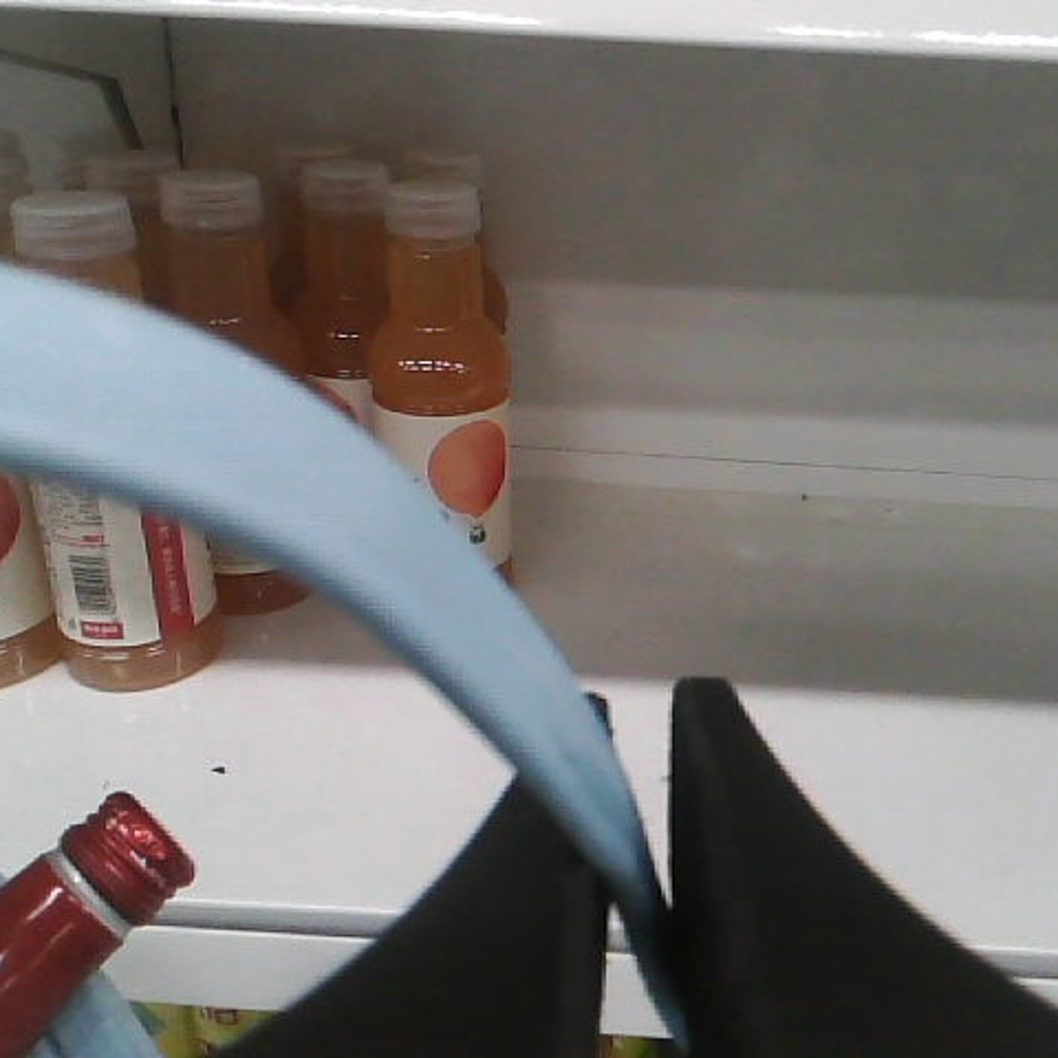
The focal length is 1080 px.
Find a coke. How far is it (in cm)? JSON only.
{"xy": [45, 937], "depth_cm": 21.5}
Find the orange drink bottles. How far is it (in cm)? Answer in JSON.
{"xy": [437, 375], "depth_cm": 45.7}
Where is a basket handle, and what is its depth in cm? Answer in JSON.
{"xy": [289, 472], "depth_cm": 7.7}
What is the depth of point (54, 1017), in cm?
22.1
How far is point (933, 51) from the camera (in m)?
0.23
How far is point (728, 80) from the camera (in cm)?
55.1
